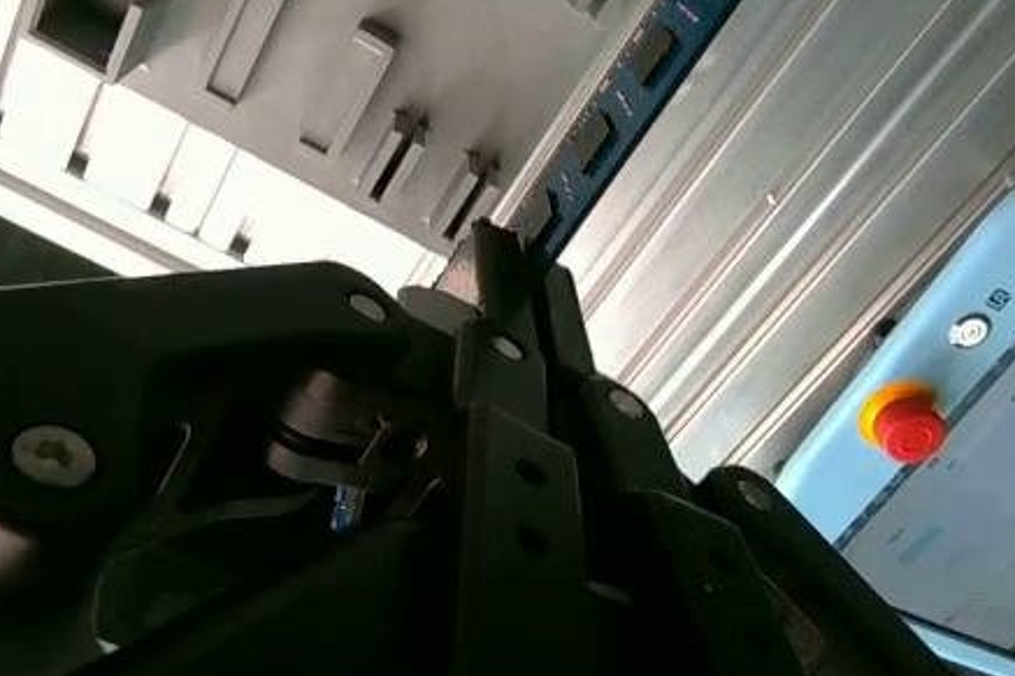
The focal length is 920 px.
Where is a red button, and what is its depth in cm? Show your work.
Location: (909, 428)
Edge pixels: (883, 449), (936, 411)
Apparent span = √((936 - 883)² + (449 - 411)²) = 65 px
Real span ≈ 2.8 cm
Depth = focal length · real span / apparent span = 920 · 2.8 / 65 = 39.6 cm
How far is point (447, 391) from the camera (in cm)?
12.0
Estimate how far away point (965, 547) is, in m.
0.475
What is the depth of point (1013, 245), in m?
0.382
